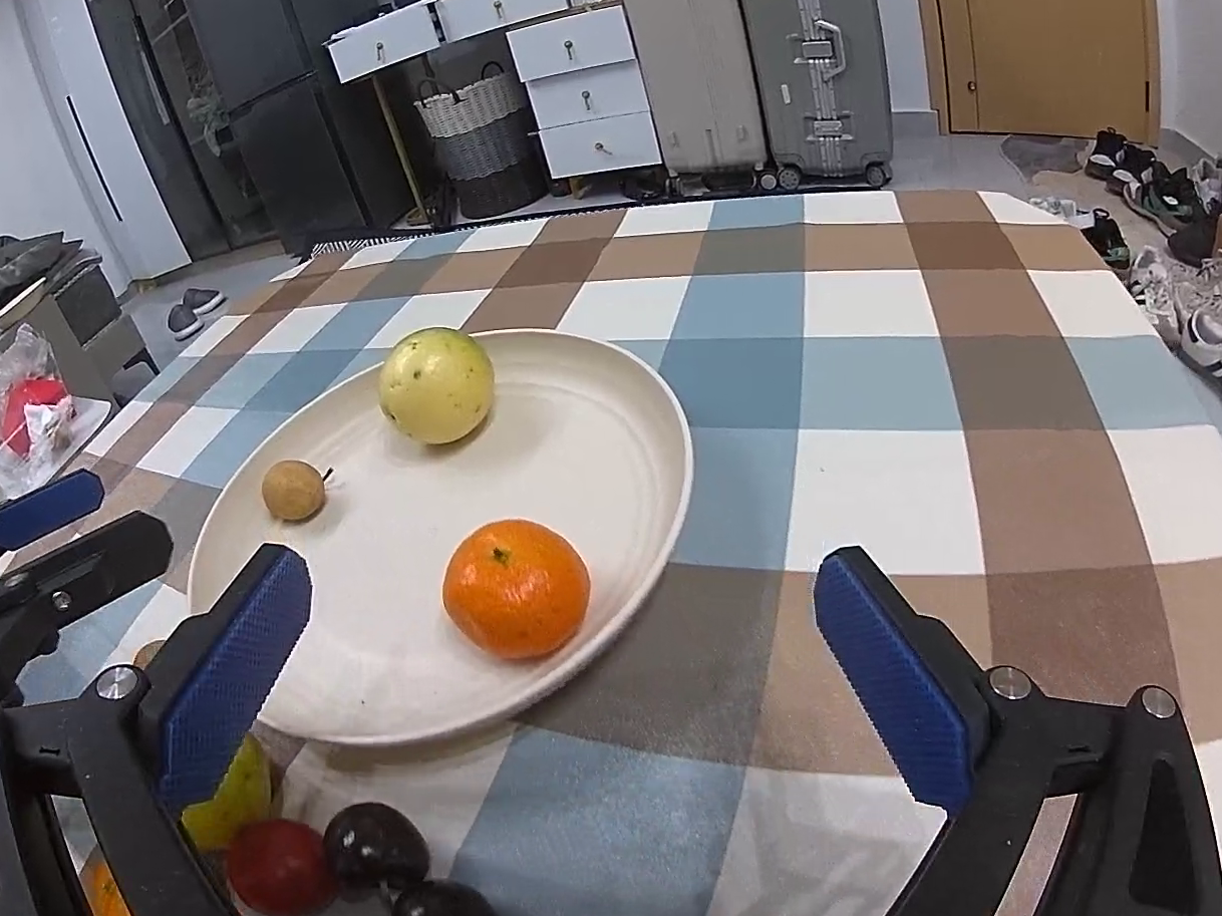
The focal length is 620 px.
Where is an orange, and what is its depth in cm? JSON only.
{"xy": [515, 589], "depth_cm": 17.2}
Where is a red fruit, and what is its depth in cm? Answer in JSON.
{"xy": [279, 865], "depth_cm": 11.6}
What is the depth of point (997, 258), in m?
0.302
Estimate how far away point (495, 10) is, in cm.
167.8
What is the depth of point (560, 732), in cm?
16.5
